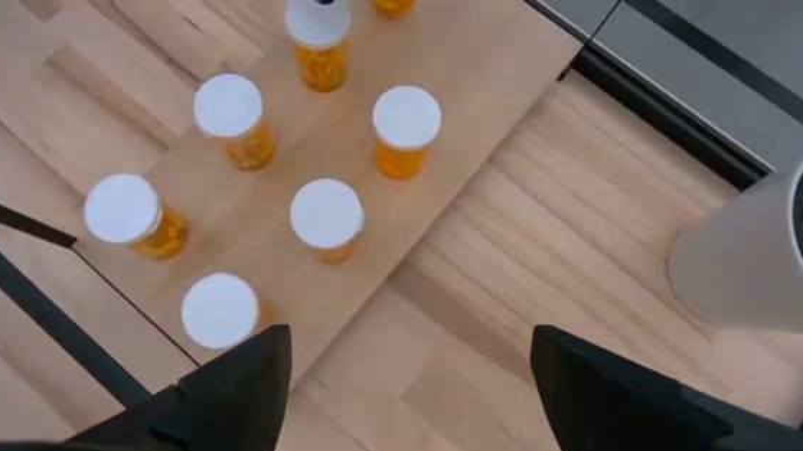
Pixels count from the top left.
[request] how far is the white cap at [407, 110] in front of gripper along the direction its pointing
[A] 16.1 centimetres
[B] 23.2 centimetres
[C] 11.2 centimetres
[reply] B
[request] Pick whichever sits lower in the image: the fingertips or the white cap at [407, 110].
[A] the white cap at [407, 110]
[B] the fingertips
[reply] B
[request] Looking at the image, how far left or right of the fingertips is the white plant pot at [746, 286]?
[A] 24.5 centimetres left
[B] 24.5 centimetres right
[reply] B
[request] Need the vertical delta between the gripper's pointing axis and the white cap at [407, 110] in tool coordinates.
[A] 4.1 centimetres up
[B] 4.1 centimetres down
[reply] A
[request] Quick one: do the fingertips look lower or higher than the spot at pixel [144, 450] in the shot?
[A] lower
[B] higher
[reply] B
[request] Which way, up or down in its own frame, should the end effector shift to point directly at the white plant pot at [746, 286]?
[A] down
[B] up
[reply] A
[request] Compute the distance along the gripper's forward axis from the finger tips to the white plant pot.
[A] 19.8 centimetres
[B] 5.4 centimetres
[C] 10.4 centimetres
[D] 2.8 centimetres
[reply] A
